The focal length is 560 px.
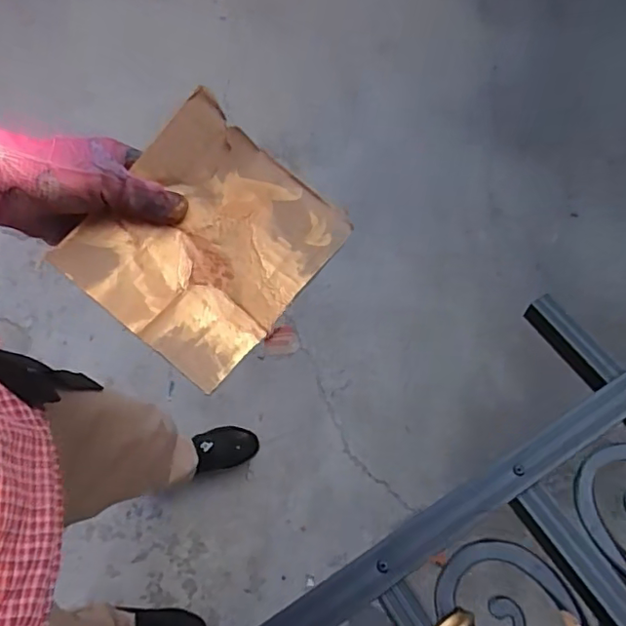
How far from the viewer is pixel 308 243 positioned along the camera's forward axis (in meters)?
0.39

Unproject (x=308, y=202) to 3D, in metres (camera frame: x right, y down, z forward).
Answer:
(-0.003, -0.077, 0.391)

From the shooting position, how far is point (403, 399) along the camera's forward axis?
1254 mm

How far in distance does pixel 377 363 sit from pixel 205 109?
977 mm

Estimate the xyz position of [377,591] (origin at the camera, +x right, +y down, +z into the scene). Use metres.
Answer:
(0.048, 0.206, 0.416)

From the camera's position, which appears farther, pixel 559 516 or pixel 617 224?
pixel 617 224

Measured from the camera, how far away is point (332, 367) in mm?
1280

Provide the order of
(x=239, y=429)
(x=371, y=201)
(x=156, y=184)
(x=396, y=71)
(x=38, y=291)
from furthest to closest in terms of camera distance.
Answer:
(x=396, y=71), (x=371, y=201), (x=38, y=291), (x=239, y=429), (x=156, y=184)

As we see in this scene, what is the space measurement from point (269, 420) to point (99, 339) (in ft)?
1.48

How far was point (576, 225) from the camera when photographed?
4.771 feet

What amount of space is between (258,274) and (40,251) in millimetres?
1229

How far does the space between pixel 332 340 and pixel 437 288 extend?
0.30m

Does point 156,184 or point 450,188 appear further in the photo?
point 450,188

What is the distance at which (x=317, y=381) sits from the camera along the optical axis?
1.25 metres

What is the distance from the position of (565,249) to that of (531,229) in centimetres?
9.5

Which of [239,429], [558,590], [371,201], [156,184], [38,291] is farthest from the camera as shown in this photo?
[371,201]

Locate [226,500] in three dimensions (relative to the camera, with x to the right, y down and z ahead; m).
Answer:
(-0.174, 0.379, 1.136)

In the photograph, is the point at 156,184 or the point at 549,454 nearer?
the point at 156,184

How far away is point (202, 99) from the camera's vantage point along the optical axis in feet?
1.23

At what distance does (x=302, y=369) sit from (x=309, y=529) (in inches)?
13.49

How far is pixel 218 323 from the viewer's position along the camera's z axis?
0.37 metres

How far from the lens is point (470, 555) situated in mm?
440

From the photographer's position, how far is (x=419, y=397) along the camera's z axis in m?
1.26
